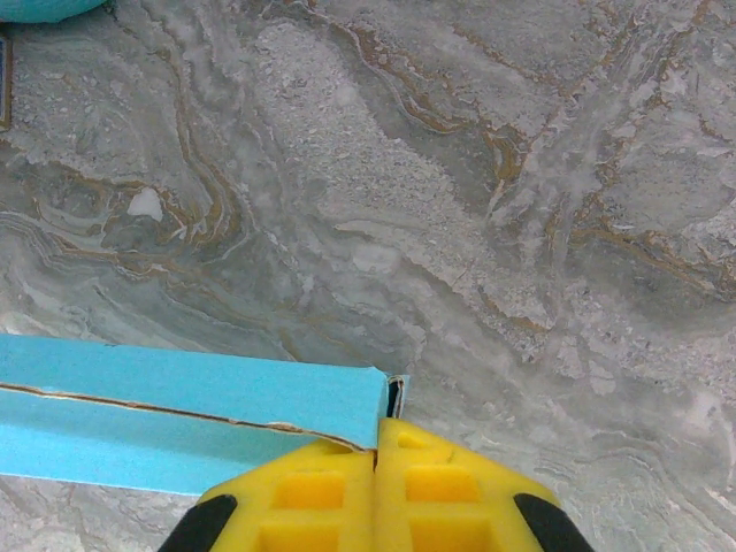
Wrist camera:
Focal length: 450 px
Question: Tell me whether pixel (717, 432) is closer to the camera than the box at (173, 408).
1) Yes
2) No
Answer: 2) No

Question: What's the camera's distance to pixel (607, 485)?
1) 41 centimetres
2) 21 centimetres
Answer: 2) 21 centimetres

Question: how much farther is pixel (530, 363) compared to pixel (343, 462)
1) 14 centimetres
2) 46 centimetres
3) 21 centimetres
4) 31 centimetres
Answer: 1) 14 centimetres

Question: How far from the camera would you say pixel (227, 194) is?
1) 45 centimetres
2) 25 centimetres
Answer: 2) 25 centimetres

Question: how far away is pixel (199, 260) from the camera in this shot
1) 44 centimetres
2) 24 centimetres
3) 81 centimetres
Answer: 2) 24 centimetres

Question: What distance is pixel (447, 127) from the camera at?
1) 24 centimetres
2) 12 centimetres
Answer: 1) 24 centimetres

Question: How long would a straight line from pixel (607, 485) to the box at (173, 408) be?
1) 39 centimetres
2) 76 centimetres
3) 20 centimetres
Answer: 3) 20 centimetres

